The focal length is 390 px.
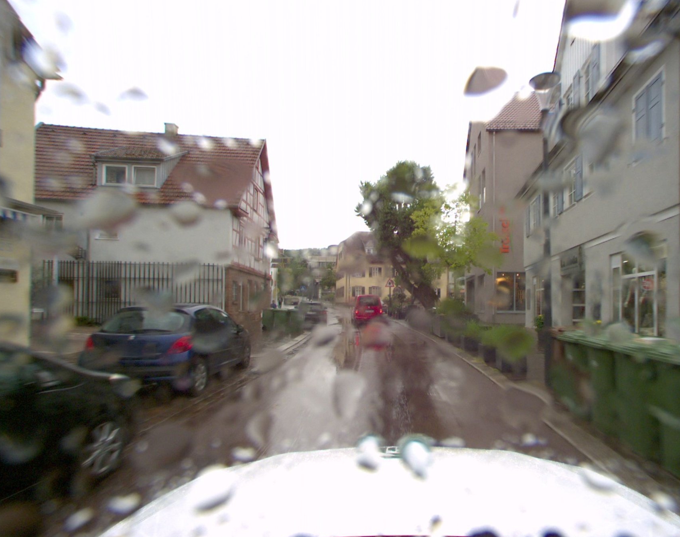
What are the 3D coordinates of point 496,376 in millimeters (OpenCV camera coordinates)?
(2898, 1974, 6734)

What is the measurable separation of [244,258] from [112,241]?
227 inches

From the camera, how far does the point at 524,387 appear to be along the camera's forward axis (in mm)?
5904

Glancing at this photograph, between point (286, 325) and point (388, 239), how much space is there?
842cm

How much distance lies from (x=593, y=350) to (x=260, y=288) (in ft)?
74.1

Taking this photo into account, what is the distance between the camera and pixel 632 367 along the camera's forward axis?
10.7 feet

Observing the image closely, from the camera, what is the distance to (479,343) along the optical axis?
8849 millimetres

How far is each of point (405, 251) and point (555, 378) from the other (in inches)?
762

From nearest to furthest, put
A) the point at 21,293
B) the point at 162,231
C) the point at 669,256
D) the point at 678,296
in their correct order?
the point at 678,296, the point at 669,256, the point at 21,293, the point at 162,231

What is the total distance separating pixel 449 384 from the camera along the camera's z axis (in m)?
6.45

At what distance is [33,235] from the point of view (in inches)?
370

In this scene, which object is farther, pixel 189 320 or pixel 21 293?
pixel 21 293

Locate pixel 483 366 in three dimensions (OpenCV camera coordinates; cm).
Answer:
(316, 212, 804)

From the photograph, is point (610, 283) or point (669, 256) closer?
point (669, 256)

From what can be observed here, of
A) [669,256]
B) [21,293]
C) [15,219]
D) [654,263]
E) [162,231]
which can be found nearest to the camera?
[669,256]

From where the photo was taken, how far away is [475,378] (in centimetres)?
695

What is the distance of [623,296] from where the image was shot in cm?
824

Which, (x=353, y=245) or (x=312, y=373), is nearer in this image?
(x=312, y=373)

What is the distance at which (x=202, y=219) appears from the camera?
19635 millimetres

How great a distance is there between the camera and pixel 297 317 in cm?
1859

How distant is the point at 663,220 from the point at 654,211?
0.26 meters

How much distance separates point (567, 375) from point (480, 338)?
180 inches

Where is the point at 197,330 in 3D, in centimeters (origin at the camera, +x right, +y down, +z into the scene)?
(-222, 99, 653)
